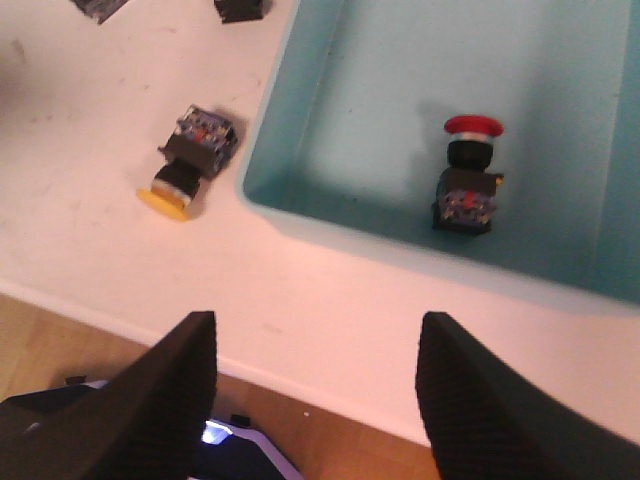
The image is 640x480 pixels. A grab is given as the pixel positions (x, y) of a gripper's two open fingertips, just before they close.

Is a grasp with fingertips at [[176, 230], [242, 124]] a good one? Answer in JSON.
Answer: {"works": false, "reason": "blocked"}

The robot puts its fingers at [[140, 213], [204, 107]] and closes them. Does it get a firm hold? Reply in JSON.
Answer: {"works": true}

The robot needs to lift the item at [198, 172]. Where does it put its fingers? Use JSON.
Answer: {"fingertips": [[159, 221], [221, 114]]}

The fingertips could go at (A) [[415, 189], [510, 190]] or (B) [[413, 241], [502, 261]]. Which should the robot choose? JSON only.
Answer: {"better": "A", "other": "slips"}

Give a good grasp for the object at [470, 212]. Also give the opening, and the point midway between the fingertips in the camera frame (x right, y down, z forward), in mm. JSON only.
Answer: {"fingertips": [[420, 176], [508, 187]], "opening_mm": 61, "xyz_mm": [104, -32, 347]}

